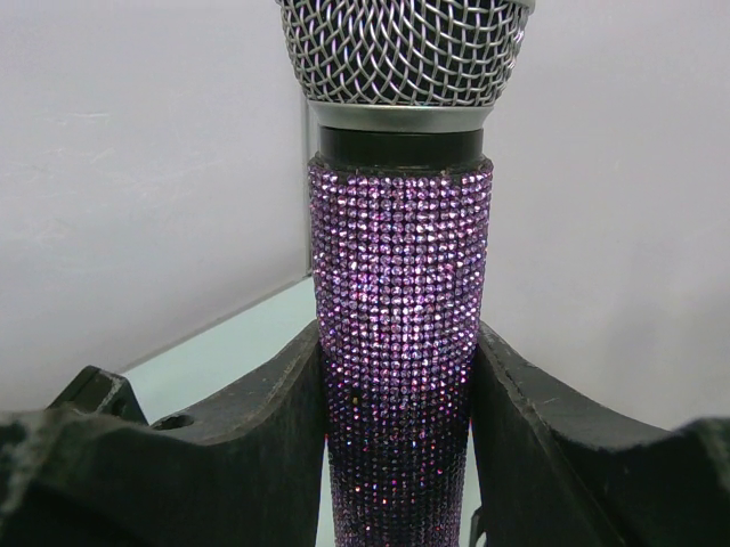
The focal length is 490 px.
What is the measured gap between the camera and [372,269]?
96mm

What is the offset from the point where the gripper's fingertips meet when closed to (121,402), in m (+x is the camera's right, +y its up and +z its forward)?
(-0.106, -0.033, 0.051)

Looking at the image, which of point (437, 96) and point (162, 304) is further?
point (162, 304)

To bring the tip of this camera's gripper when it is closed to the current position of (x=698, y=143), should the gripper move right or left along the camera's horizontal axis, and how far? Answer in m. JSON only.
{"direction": "right", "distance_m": 0.320}

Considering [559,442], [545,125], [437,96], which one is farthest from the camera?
[545,125]

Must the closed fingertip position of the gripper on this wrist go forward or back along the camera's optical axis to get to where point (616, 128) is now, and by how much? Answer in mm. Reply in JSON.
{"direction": "forward", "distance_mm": 358}

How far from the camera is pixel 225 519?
0.206 ft

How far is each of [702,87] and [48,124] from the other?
2.245 feet

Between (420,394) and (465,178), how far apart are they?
4.7 centimetres

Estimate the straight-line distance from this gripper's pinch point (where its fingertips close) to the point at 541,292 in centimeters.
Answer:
55.5

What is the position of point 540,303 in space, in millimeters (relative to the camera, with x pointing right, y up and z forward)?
(242, -42, 662)

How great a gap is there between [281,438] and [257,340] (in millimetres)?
704

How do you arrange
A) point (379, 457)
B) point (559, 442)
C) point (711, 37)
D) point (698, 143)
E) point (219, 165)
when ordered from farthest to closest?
point (219, 165)
point (698, 143)
point (711, 37)
point (379, 457)
point (559, 442)

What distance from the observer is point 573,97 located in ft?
1.724

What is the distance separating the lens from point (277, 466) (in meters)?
0.082

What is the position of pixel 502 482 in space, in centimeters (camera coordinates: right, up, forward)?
(2.7, -4.1, 9.4)

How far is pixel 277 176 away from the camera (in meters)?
0.833

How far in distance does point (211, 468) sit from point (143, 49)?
26.28 inches

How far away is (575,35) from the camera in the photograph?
49.9 centimetres

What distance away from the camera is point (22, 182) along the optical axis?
577 millimetres

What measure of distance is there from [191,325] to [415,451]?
78.6cm

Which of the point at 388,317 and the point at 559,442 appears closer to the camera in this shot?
the point at 559,442

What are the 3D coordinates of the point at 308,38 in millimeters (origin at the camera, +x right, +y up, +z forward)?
(-10, 41, 87)

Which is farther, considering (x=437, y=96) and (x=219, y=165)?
(x=219, y=165)

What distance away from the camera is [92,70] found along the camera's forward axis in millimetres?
577

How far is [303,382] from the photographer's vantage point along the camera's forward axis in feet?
0.333

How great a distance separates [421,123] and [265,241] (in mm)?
810
